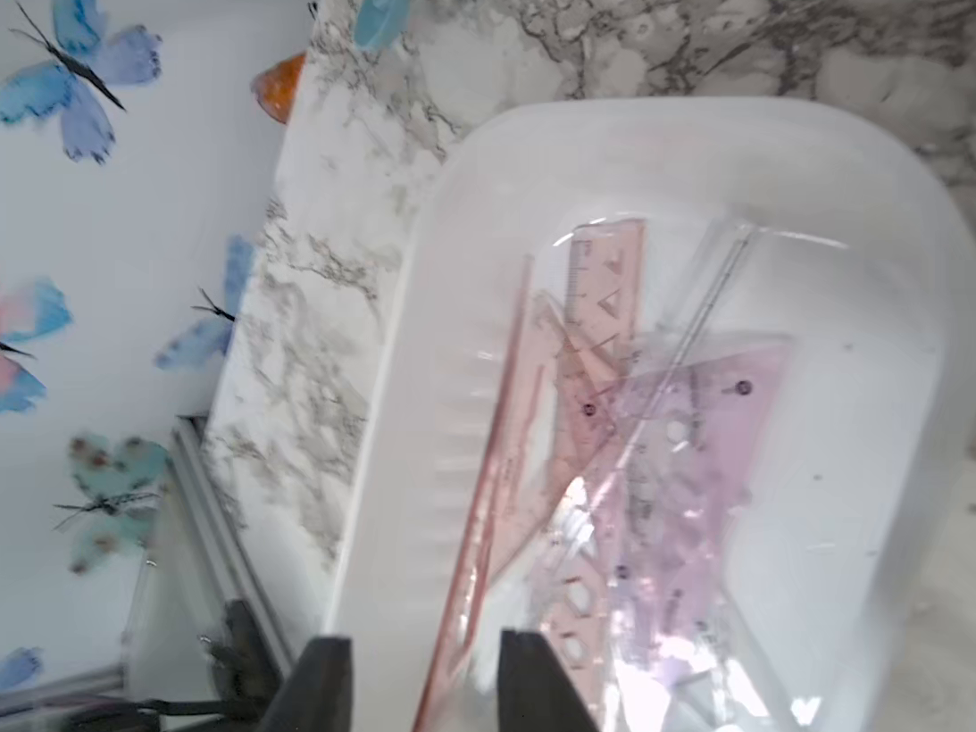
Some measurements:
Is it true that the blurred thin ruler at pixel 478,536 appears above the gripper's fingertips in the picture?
yes
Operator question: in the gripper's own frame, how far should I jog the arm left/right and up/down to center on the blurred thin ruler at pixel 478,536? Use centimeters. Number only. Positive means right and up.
3, -10
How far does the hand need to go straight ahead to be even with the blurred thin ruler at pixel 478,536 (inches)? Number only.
5
